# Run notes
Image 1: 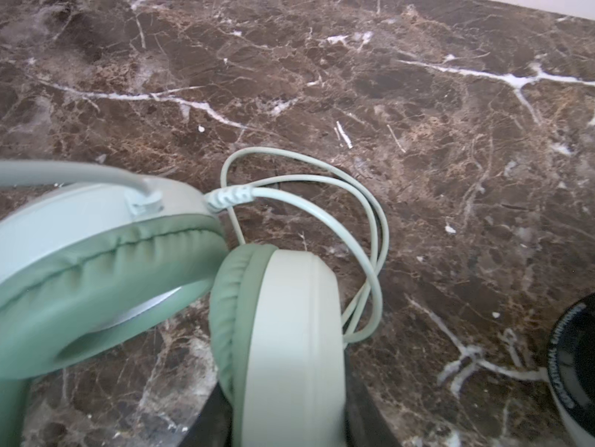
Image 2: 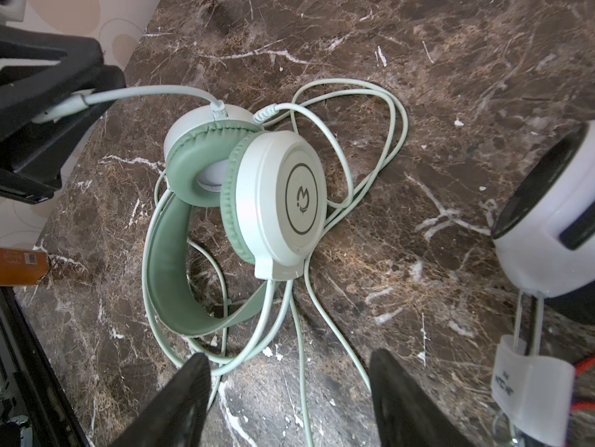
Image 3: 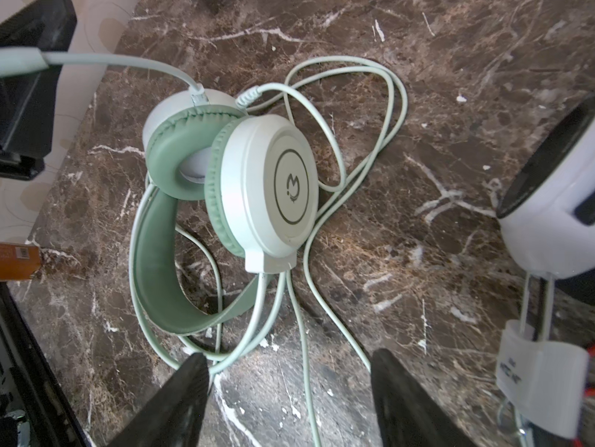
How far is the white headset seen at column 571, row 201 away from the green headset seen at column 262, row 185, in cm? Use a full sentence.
As the crow flies, the white headset seen at column 571, row 201 to the green headset seen at column 262, row 185 is 13.4 cm.
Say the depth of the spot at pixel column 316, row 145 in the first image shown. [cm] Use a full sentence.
Measured from the camera, the spot at pixel column 316, row 145 in the first image shown is 20.4 cm away.
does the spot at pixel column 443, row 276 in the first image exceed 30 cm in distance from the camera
no
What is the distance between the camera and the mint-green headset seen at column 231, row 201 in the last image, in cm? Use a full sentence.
Along the camera's viewing axis, the mint-green headset seen at column 231, row 201 in the last image is 13.9 cm out.
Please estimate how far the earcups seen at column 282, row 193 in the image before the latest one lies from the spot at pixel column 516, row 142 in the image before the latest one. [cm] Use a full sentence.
Measured point to point, the earcups seen at column 282, row 193 in the image before the latest one and the spot at pixel column 516, row 142 in the image before the latest one are 18.6 cm apart.
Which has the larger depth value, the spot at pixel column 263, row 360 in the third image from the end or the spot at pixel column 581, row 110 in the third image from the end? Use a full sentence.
Of the spot at pixel column 263, row 360 in the third image from the end and the spot at pixel column 581, row 110 in the third image from the end, the one farther from the camera is the spot at pixel column 581, row 110 in the third image from the end.
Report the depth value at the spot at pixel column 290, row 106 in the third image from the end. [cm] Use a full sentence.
Looking through the camera, the spot at pixel column 290, row 106 in the third image from the end is about 21.5 cm away.
